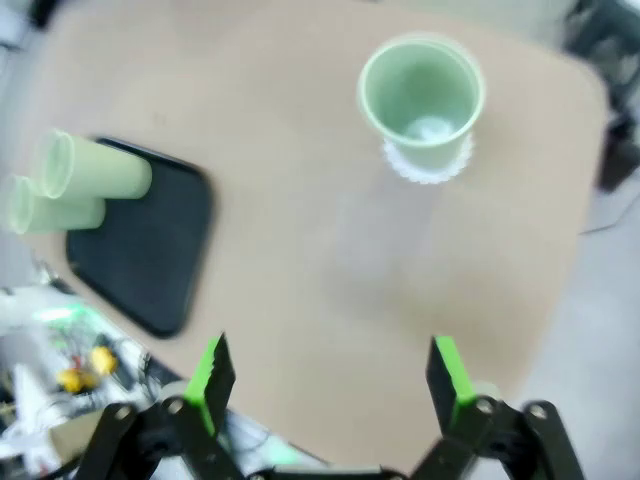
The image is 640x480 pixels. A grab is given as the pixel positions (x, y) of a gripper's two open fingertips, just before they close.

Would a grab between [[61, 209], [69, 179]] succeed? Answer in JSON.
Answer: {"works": true}

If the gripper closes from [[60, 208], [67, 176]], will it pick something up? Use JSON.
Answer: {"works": true}

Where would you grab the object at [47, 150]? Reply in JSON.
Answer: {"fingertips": [[76, 204], [91, 136]]}

